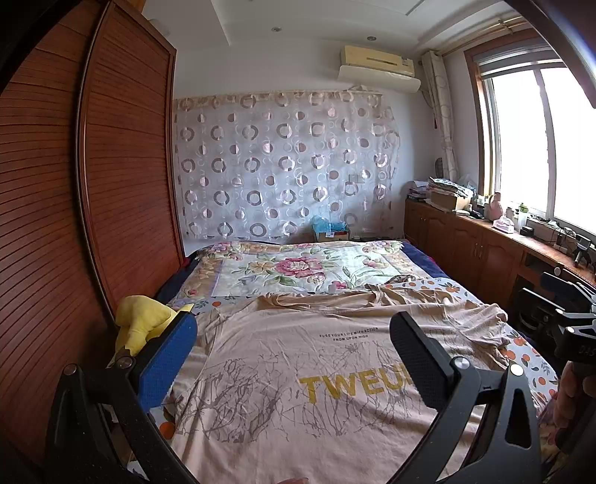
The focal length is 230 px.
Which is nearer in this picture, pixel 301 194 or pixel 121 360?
pixel 121 360

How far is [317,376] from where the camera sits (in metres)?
0.285

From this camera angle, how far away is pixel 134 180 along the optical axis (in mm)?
764

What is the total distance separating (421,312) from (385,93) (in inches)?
89.27

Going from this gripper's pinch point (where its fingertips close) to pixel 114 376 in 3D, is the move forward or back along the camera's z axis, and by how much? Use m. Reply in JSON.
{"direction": "back", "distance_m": 0.078}

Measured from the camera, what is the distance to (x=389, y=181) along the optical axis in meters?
2.054

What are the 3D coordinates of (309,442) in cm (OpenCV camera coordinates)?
(1.9, 20.9, 18.8)

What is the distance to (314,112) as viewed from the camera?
5.937 feet

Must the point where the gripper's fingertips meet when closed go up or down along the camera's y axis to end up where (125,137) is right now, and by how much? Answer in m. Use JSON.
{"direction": "up", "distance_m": 0.488}

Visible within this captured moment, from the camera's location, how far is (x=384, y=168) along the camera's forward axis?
79.02 inches

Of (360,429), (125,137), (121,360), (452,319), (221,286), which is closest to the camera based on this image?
(121,360)

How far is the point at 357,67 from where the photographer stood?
1.477m

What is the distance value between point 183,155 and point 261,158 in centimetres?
74.5

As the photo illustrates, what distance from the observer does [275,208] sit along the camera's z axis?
209.9 centimetres

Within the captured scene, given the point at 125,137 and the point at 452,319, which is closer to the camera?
the point at 452,319

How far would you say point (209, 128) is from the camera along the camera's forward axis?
1783mm

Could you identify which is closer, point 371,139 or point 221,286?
point 221,286

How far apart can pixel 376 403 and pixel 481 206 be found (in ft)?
6.392

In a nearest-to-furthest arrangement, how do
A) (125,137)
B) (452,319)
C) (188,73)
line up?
(452,319)
(125,137)
(188,73)

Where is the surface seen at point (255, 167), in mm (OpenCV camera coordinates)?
(-330, -756, 1951)

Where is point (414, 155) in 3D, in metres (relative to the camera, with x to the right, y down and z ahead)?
(1.253, -0.998, 1.987)

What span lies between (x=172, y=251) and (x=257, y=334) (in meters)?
0.993

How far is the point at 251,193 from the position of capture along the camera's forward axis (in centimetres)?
203.0

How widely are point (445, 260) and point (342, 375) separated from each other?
69.45 inches

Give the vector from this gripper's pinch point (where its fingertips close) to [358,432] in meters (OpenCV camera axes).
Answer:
(0.076, 0.170, 0.064)

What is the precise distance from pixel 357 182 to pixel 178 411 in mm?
2167

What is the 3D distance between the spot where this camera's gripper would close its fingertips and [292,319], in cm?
29.0
